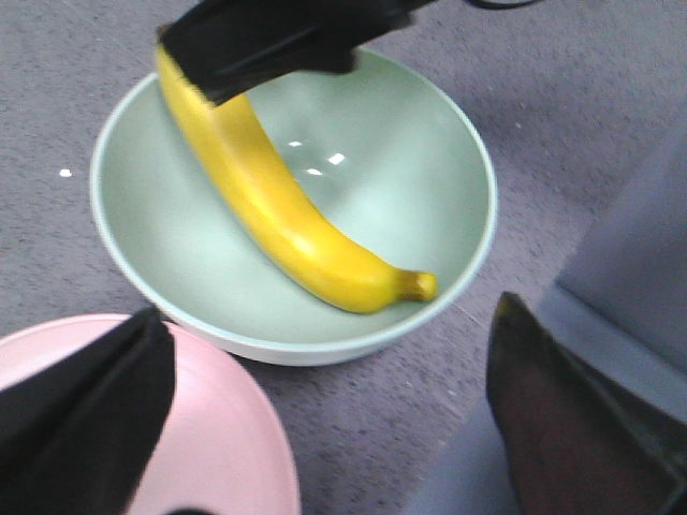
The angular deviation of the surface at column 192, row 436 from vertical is 75 degrees.
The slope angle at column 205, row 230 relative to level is 28 degrees.
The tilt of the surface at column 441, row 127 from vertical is 16 degrees.
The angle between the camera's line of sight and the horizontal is 58 degrees.
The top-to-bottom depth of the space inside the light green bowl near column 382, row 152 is 9 cm.
